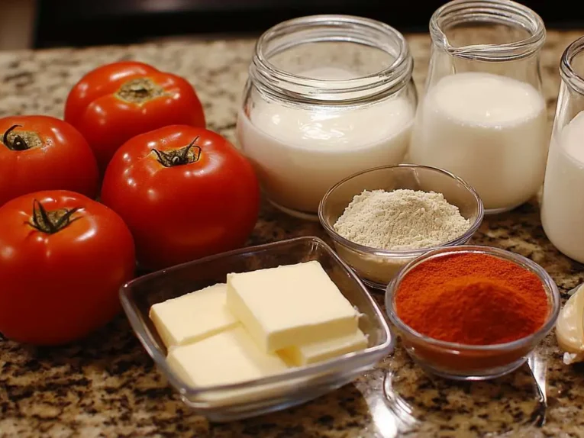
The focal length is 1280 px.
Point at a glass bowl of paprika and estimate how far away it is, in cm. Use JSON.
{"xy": [471, 310], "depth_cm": 55.5}
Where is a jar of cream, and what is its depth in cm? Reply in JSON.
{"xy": [325, 105], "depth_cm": 64.9}
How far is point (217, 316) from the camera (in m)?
0.572
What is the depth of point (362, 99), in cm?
65.0
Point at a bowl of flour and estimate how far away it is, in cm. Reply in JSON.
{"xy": [397, 217], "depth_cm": 62.0}
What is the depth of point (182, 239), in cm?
61.4
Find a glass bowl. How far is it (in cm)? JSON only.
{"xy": [272, 384], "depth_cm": 53.3}
